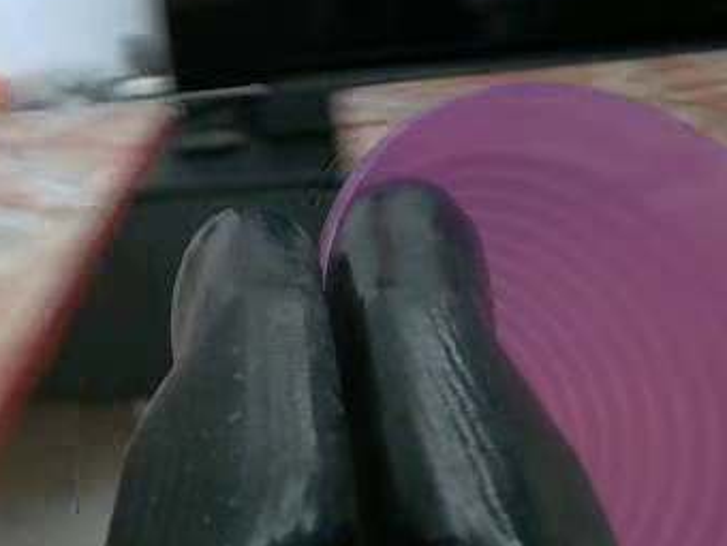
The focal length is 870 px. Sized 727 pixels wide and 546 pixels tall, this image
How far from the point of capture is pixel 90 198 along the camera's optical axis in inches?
25.79

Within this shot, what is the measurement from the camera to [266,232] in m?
0.093

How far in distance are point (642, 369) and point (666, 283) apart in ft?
0.045

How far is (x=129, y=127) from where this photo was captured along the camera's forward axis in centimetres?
84.3

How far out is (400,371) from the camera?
69 mm

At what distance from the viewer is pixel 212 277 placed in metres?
0.085

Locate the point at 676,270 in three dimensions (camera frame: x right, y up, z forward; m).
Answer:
(0.047, 0.001, 0.138)

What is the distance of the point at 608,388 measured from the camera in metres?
0.142

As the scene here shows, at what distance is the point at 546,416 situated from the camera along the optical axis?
0.070 meters

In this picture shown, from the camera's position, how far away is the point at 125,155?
30.30 inches

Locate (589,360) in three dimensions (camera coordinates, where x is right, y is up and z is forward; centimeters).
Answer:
(3.5, -1.4, 14.3)

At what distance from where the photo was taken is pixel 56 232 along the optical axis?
23.09 inches

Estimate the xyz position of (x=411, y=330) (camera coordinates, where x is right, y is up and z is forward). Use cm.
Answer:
(0.4, -0.5, 7.3)

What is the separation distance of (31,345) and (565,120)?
37.8 cm

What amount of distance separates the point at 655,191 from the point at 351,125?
68.2 cm

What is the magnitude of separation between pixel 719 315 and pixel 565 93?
0.040m

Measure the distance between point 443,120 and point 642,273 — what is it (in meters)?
0.041

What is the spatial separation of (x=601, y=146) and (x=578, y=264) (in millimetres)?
19
